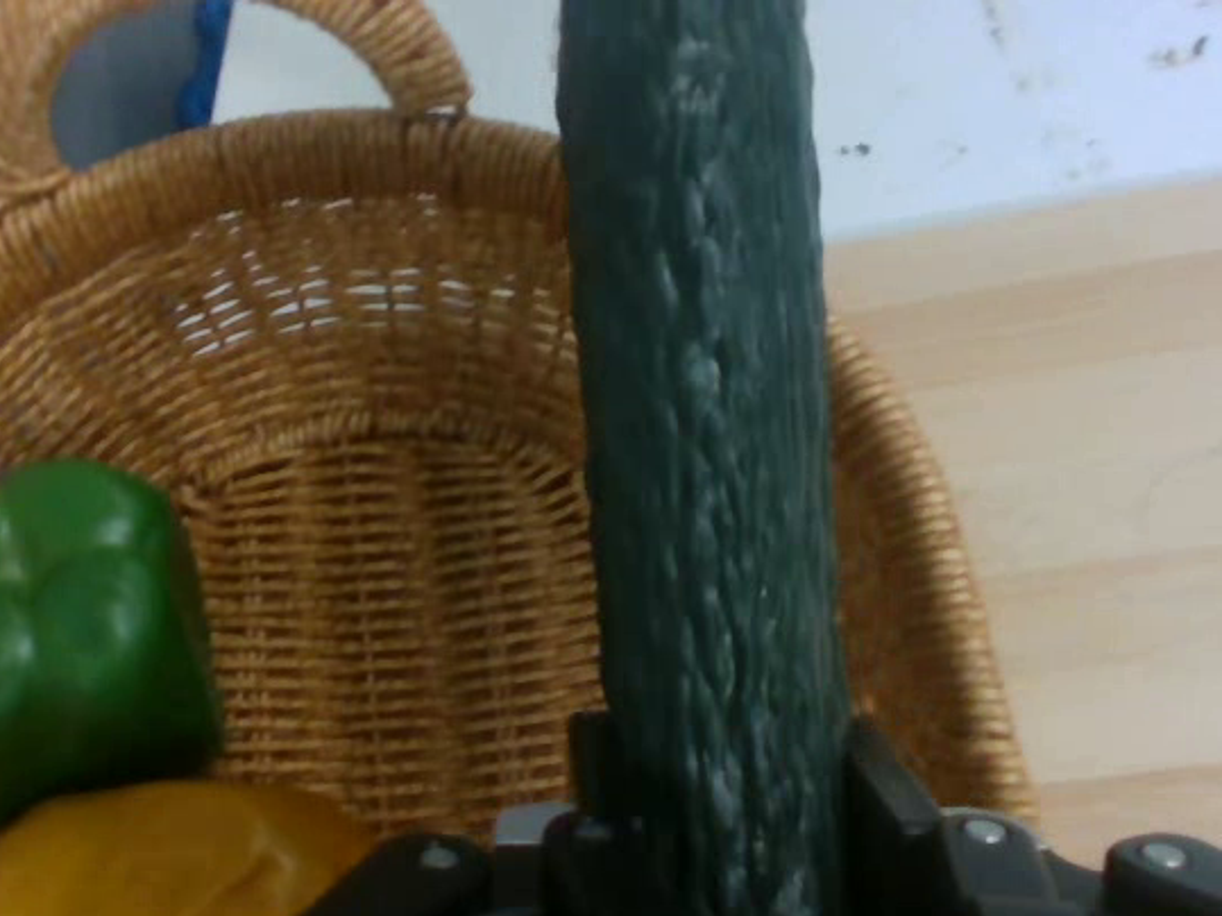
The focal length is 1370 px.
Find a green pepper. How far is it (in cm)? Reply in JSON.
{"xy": [41, 631], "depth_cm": 26.5}
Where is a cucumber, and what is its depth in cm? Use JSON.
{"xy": [706, 497], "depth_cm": 14.6}
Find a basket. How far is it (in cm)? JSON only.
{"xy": [338, 252], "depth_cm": 32.3}
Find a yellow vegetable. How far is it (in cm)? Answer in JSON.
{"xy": [143, 903], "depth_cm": 26.6}
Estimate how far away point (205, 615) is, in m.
0.332
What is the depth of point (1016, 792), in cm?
23.3
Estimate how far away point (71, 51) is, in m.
0.291
